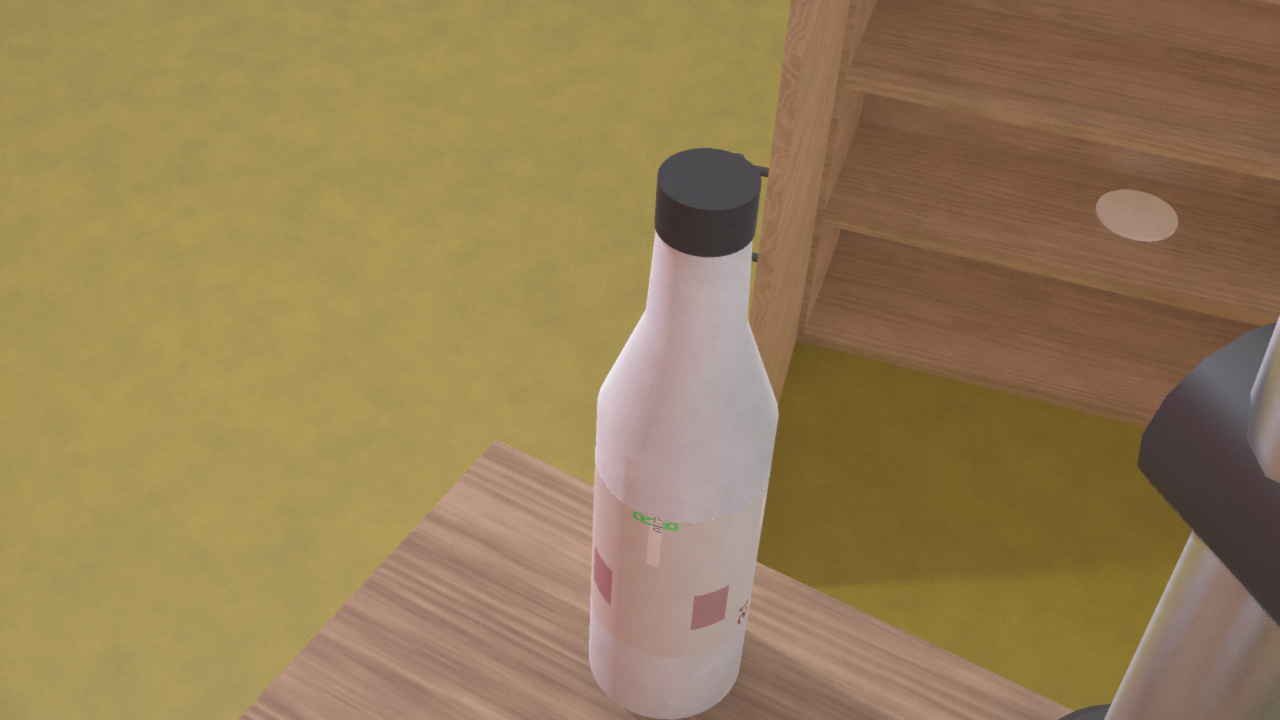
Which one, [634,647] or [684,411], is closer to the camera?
[684,411]

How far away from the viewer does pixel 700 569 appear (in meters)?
0.495

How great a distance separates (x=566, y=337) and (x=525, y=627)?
123.2 cm

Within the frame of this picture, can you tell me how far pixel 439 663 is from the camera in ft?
1.868

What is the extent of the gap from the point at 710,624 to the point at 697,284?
0.486 feet

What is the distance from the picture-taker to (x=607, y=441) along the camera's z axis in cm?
47.3

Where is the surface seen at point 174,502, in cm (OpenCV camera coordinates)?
(-50.5, 15.5, 158.7)

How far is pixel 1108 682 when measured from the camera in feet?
4.821

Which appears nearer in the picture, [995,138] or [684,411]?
[684,411]

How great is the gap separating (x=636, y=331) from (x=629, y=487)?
2.07 inches

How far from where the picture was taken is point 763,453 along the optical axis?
47.2 centimetres

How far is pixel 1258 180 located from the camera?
1703 millimetres

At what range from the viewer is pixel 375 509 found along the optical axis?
159.2 cm

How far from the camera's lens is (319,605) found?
1.495m

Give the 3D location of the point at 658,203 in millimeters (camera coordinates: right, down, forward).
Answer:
(5, -45, 420)

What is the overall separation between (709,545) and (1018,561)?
3.834ft

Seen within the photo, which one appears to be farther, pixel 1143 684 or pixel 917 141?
pixel 917 141
